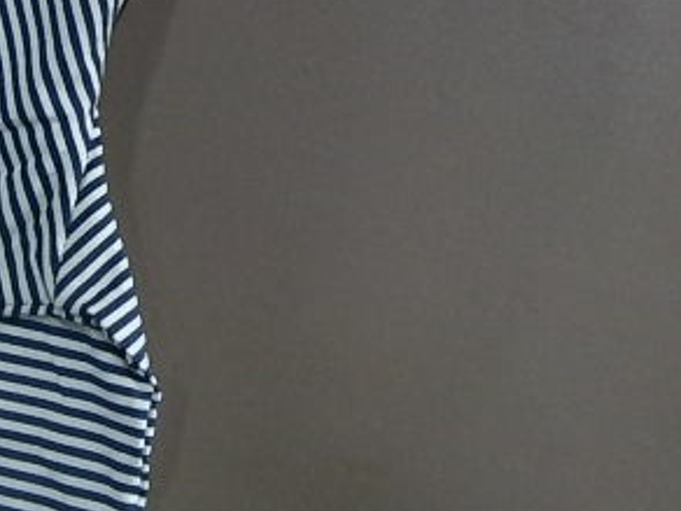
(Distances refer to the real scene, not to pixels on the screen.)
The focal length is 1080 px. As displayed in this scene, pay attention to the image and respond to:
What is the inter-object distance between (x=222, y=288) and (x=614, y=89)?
0.490 feet

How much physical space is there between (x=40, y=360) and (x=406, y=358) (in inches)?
4.93

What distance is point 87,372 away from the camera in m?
0.365

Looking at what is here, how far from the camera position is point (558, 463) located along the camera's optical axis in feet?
1.193

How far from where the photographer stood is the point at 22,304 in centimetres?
36.5

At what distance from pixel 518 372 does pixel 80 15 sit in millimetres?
190

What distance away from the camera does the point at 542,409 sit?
0.365m

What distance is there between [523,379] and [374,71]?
116mm

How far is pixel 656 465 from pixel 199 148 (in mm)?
186

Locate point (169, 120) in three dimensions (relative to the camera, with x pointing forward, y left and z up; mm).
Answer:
(375, 60, 48)

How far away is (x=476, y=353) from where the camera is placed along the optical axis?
14.42 inches

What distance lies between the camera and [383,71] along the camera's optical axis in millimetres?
372

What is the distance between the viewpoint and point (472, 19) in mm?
372

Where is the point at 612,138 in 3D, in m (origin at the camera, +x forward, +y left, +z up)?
(0.369, -0.091, 0.039)

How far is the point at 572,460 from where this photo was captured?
1.193 ft

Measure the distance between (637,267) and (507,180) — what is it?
0.052 meters

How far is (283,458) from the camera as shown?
0.366m

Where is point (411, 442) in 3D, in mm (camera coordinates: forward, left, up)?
(365, -24, -62)
